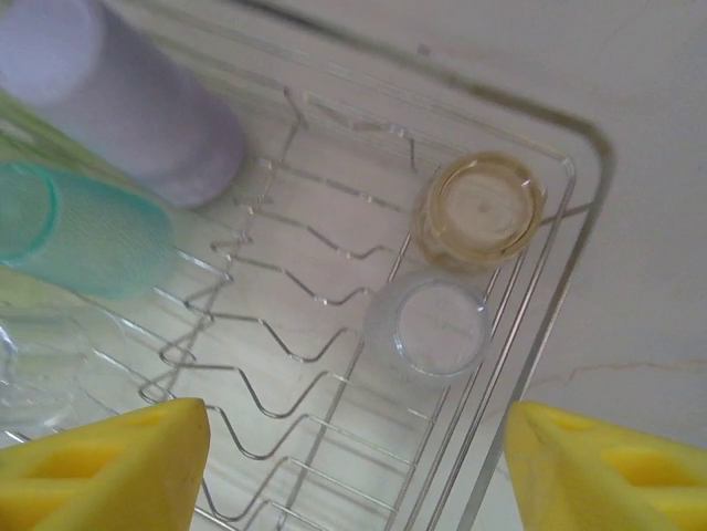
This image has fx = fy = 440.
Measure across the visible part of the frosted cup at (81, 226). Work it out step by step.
True span ≈ 6.6 cm
Opposite edges: (63, 287), (95, 182)
Span in the image = sqrt((95 - 63)^2 + (287 - 182)^2) = 110 px
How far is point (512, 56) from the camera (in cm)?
33.4
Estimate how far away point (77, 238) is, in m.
0.23
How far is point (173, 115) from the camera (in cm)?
24.0
